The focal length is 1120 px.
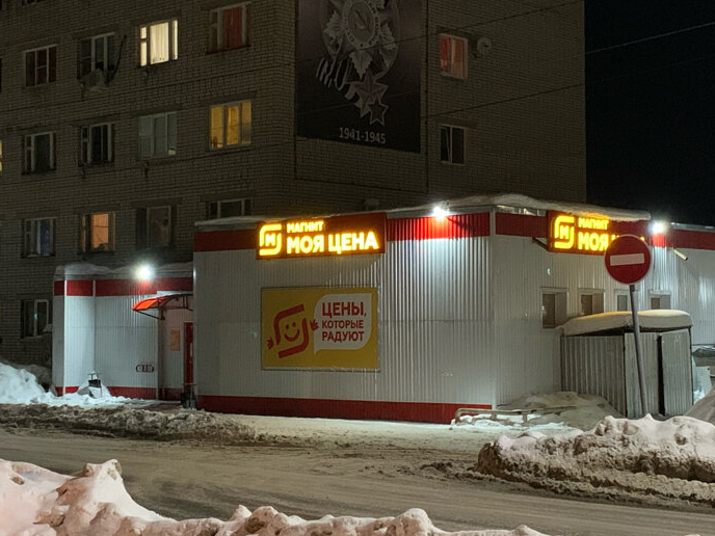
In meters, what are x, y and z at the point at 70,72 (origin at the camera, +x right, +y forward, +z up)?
(-9.73, 38.02, 6.63)

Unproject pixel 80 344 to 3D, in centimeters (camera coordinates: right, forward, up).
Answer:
(-790, 3196, -218)

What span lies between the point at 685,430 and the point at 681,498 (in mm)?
1264

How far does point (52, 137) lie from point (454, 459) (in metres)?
26.4

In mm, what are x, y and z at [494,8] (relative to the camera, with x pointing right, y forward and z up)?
(4569, 37609, 8669)

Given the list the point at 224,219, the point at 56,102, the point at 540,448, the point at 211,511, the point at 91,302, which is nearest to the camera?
the point at 211,511

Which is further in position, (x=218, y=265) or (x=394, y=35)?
(x=394, y=35)

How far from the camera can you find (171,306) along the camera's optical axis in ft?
98.9

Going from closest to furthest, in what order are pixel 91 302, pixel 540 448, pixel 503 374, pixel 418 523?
pixel 418 523, pixel 540 448, pixel 503 374, pixel 91 302

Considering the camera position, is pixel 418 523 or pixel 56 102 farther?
pixel 56 102

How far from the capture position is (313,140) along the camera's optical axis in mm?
32806

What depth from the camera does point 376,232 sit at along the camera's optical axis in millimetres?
24242

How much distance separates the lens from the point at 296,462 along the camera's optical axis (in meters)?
16.3

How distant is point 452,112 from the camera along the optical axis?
36.1m

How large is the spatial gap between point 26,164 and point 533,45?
1816 cm

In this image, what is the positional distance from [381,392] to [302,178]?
33.6ft

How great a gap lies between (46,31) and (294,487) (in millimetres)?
29373

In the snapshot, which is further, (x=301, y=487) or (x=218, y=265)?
(x=218, y=265)

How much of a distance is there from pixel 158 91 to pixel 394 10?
779 cm

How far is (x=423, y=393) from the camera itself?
23.4 metres

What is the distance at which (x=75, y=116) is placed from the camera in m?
37.7

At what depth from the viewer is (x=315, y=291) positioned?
25.2 m

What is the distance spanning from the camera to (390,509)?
461 inches
